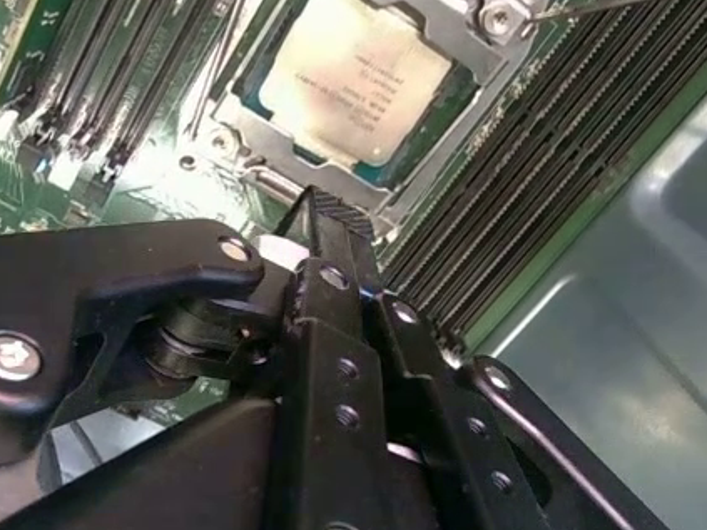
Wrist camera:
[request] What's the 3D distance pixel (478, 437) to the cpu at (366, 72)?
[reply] Straight line: 11.9 cm.
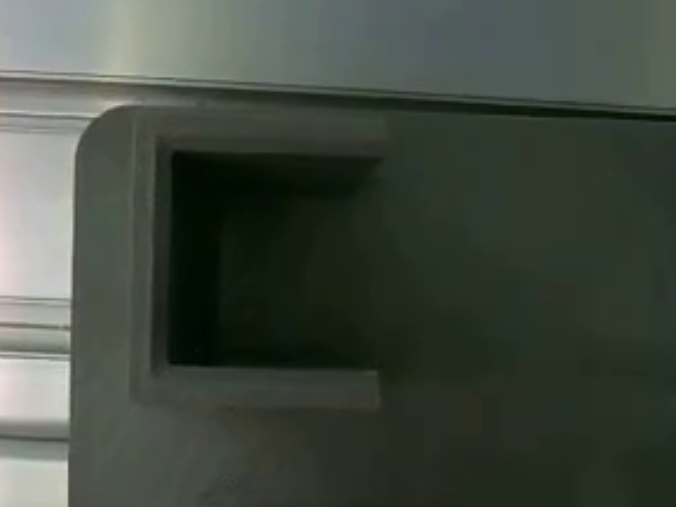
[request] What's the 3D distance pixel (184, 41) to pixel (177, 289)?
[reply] Straight line: 5.6 cm.
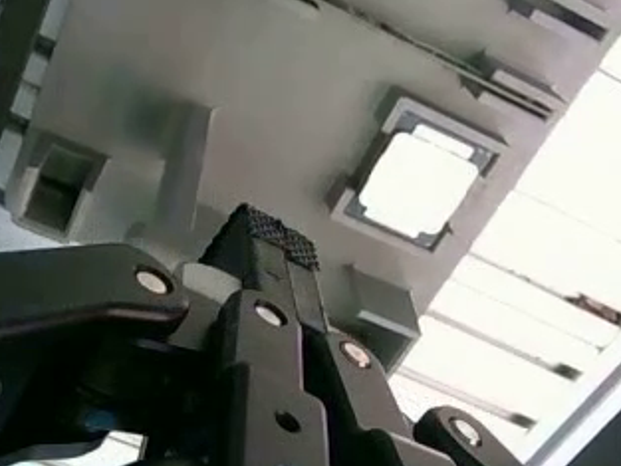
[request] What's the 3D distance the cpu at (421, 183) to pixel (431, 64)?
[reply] Straight line: 5.1 cm.
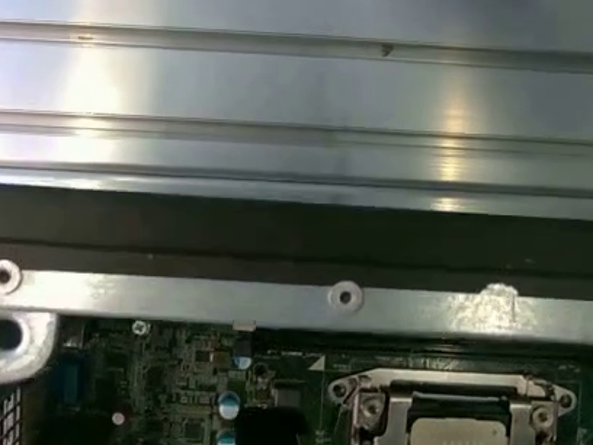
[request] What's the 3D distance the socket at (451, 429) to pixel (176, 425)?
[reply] Straight line: 11.1 cm.
